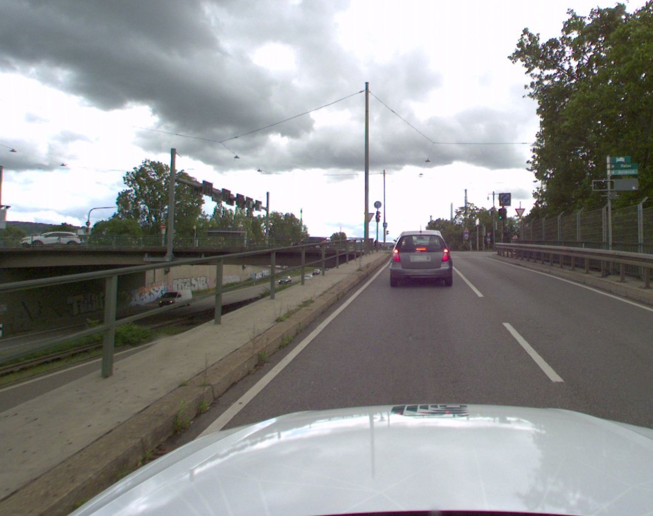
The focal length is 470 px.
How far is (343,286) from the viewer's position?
11.6 meters

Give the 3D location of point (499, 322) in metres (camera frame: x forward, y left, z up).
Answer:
(7.26, -2.84, -1.06)

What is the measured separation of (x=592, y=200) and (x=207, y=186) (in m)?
34.6

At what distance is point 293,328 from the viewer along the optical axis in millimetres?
7117

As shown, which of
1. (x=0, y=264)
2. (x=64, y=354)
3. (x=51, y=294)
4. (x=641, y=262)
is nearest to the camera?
(x=641, y=262)

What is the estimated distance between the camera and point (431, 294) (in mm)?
10783

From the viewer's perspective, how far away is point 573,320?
23.6ft

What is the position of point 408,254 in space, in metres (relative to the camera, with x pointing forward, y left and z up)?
(12.30, -2.26, 0.08)

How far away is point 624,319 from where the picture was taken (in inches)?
274

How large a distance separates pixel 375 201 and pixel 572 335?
96.3 ft

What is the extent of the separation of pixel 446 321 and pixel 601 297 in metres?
4.45

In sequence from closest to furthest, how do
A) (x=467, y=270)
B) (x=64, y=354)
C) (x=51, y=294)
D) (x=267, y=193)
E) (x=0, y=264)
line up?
(x=467, y=270) → (x=64, y=354) → (x=0, y=264) → (x=51, y=294) → (x=267, y=193)

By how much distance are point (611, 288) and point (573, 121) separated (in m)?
7.73

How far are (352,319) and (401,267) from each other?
444 cm

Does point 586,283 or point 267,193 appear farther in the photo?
point 267,193

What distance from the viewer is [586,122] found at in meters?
15.5

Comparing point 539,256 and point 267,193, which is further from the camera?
point 267,193

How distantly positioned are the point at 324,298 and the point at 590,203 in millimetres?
14811

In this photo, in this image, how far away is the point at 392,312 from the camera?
8.68 metres

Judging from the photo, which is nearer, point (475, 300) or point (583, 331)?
point (583, 331)

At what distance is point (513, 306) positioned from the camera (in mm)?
8831

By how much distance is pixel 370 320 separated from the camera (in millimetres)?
7903

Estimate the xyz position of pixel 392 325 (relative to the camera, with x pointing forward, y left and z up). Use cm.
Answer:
(754, -112, -108)
